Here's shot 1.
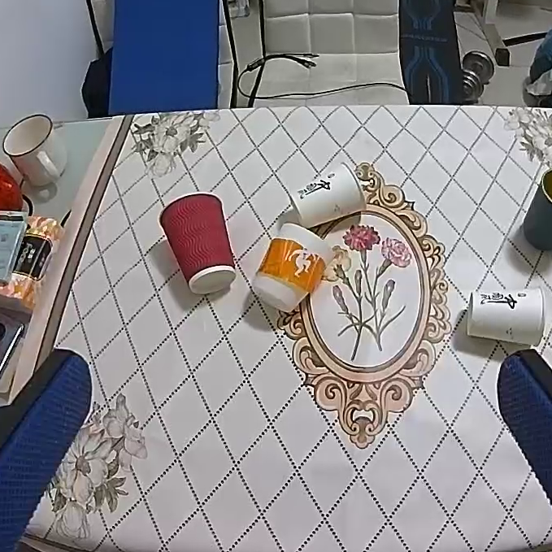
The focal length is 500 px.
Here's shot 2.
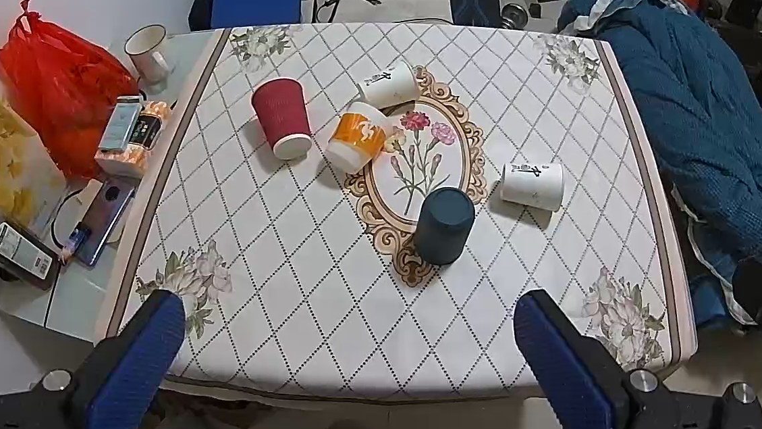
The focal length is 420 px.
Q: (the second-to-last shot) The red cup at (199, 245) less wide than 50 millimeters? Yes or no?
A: No
